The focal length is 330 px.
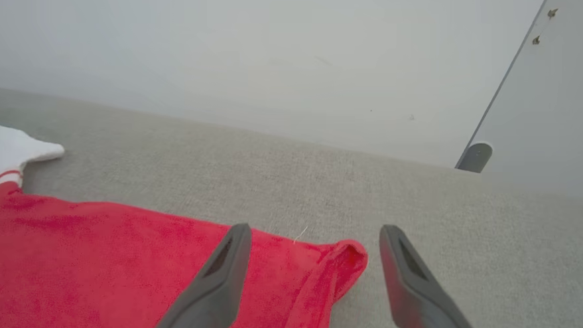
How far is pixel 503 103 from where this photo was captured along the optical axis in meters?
0.522

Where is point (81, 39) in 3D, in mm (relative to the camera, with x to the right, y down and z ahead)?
(-330, -196, 536)

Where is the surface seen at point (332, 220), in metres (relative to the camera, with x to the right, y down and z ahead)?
(0.035, 0.048, 0.277)

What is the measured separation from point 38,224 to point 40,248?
0.023 meters

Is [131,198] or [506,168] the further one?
[506,168]

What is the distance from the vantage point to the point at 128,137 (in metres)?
0.349

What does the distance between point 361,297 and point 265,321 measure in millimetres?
69

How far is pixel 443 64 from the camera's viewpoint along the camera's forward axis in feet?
1.486

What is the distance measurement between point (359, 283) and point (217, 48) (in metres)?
0.406

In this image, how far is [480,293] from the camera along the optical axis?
0.776 feet

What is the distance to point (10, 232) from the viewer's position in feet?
0.792

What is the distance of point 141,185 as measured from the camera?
0.291 metres

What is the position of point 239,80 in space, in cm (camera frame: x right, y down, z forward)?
(-8.2, -13.3, 53.0)

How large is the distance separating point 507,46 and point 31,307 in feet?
1.822

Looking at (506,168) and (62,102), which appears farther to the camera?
(506,168)

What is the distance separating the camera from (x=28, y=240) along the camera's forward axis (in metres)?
0.238

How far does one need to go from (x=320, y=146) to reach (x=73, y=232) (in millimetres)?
239

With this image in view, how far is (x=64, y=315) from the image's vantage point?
20.1 centimetres

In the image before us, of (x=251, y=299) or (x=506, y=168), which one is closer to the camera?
(x=251, y=299)

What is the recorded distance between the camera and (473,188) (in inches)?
13.18

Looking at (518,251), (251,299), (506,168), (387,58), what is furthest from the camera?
(506,168)

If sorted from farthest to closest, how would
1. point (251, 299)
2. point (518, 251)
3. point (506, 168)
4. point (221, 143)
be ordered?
point (506, 168) → point (221, 143) → point (518, 251) → point (251, 299)

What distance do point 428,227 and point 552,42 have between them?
382mm
